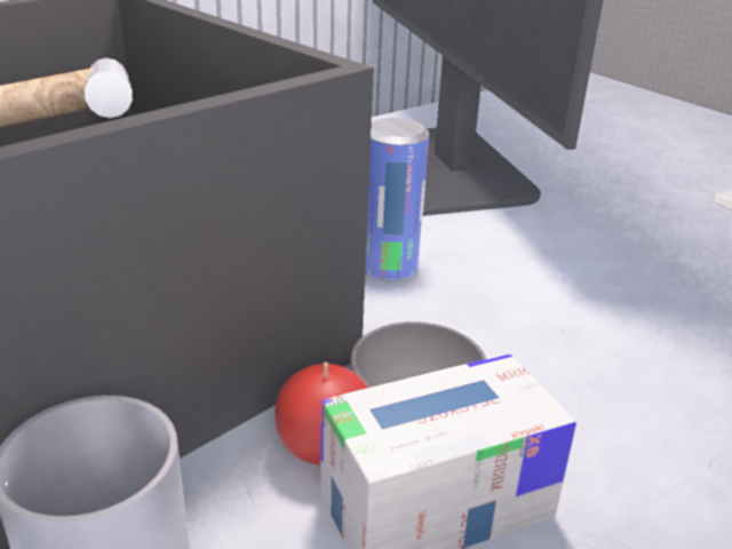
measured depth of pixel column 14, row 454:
37.3 cm
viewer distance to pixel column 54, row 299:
38.2 cm
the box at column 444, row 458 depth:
39.4 cm
